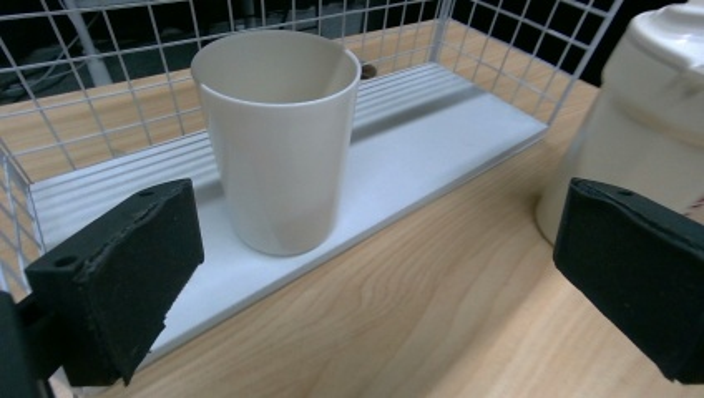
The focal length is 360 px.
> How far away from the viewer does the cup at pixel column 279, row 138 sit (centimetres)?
14.4 centimetres
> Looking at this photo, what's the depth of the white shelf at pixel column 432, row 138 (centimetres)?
30.9 centimetres
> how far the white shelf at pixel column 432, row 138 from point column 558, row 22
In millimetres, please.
573 millimetres
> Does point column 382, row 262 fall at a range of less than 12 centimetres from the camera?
no
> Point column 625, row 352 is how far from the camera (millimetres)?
205 millimetres
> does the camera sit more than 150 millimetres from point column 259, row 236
yes
